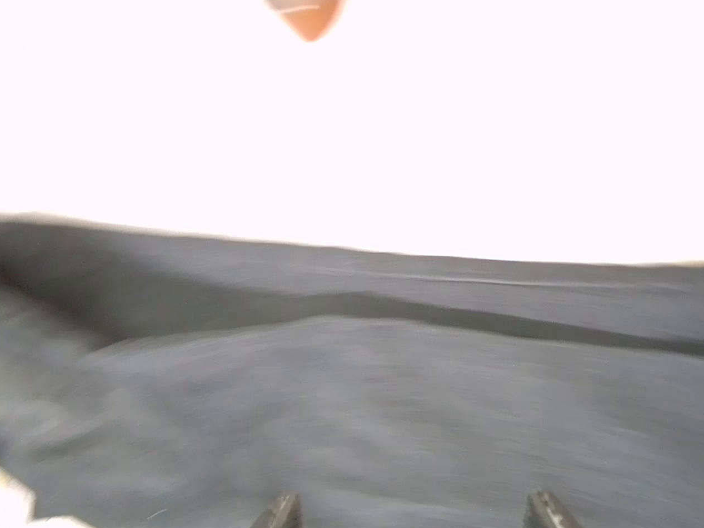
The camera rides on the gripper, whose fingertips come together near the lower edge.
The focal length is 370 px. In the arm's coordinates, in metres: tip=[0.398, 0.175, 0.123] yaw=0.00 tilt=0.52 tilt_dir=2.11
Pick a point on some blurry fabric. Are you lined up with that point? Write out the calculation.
Blurry fabric: pixel (458, 407)
Spot straight below the gripper: (467, 402)
Gap right in the picture ≈ -0.005 m
Gap up in the picture ≈ -0.002 m
Picture right, in the arm's axes = (cos(yaw), sin(yaw)) = (cos(0.00), sin(0.00)) = (1.000, 0.000)
Picture up, in the arm's axes = (-sin(yaw), cos(yaw)) = (0.000, 1.000)
Move = gap right · picture right + gap up · picture up = -0.005 · (1.000, 0.000) + (-0.002) · (0.000, 1.000) = (-0.005, -0.002) m
Target = tip + move = (0.398, 0.175) + (-0.005, -0.002) = (0.393, 0.173) m
Distance to move = √((-0.005)² + (-0.002)²) = 0.005 m
Lined up (within 0.02 m)? 0.005 < 0.02, so yes
